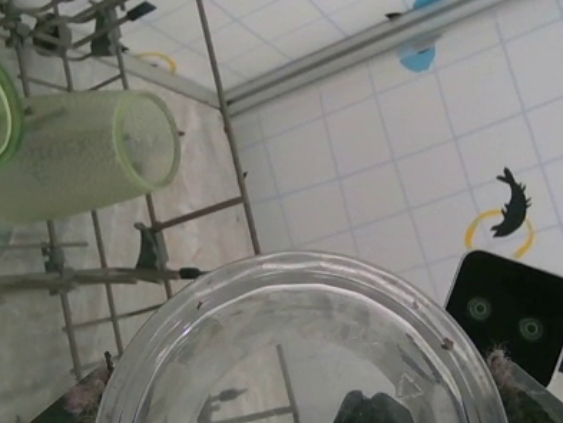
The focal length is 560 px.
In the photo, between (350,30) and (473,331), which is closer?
(473,331)

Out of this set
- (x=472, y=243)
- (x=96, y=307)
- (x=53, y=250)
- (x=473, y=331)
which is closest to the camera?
(x=473, y=331)

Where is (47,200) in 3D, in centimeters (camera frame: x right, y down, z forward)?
(-13.5, -0.7, 32.7)

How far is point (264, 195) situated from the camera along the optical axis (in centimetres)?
81.8

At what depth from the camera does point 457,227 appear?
27.61 inches

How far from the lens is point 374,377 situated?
0.309ft

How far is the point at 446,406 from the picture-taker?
0.087m

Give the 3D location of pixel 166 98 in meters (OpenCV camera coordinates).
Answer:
(-0.132, -0.131, 0.651)

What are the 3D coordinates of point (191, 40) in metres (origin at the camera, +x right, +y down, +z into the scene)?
(-0.105, -0.200, 0.658)

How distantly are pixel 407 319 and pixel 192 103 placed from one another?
643mm

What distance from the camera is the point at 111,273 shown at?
16.96 inches

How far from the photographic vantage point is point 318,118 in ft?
2.583

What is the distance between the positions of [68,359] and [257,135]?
1.573 ft

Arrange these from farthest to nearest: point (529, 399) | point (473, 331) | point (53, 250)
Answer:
point (53, 250)
point (473, 331)
point (529, 399)

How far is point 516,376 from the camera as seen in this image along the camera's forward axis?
0.085 metres

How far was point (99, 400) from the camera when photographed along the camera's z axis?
8.4cm

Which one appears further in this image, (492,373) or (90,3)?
(90,3)

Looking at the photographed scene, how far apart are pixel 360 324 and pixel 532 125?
0.653m

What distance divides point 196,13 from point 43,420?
1.916 feet

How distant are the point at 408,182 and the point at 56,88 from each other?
0.448m

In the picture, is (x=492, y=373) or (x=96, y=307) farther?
(x=96, y=307)

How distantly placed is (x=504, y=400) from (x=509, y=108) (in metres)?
0.666

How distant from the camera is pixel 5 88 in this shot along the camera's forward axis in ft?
0.883
